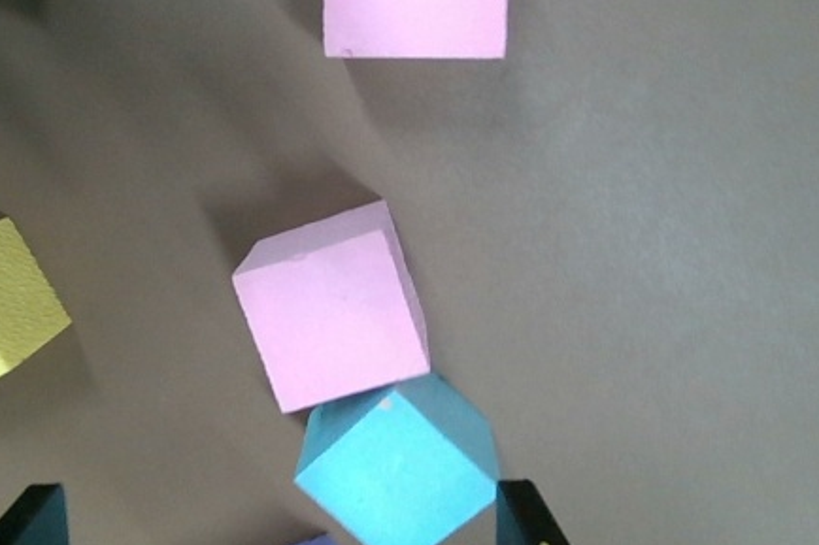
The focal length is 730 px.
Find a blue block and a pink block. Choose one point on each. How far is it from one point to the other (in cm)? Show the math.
Blue block: pixel (393, 472), depth ~ 28.8 cm
Pink block: pixel (333, 306), depth ~ 27.4 cm
Difference across the image ~ 7.1 cm
Depth difference = 28.8 - 27.4 = 1.4 cm
Distance = sqrt(difference across the image**2 + depth difference**2) = sqrt(7.1**2 + 1.4**2) = 7.2 cm
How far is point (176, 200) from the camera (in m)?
0.334
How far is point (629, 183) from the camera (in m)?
0.312
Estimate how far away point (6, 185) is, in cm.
34.1
